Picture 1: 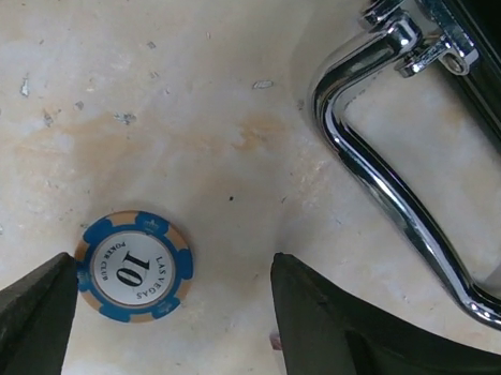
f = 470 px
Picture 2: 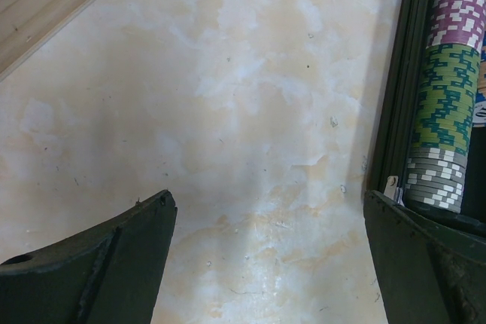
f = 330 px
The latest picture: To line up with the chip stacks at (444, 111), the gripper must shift right.
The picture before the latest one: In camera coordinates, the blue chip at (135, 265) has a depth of 154mm.
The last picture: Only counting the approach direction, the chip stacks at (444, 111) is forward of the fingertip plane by 75mm.
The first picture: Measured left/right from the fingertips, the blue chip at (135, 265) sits 14mm to the left.
